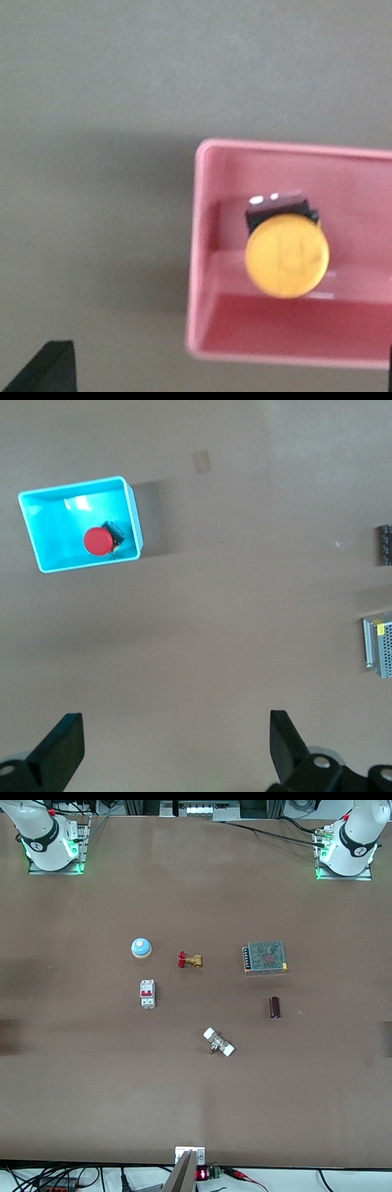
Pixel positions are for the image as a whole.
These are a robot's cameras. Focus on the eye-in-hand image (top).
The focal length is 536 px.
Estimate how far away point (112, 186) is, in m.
0.32
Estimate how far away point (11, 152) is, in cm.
31.6
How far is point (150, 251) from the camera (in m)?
0.33
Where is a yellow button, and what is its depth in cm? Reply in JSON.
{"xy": [286, 260], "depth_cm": 24.6}
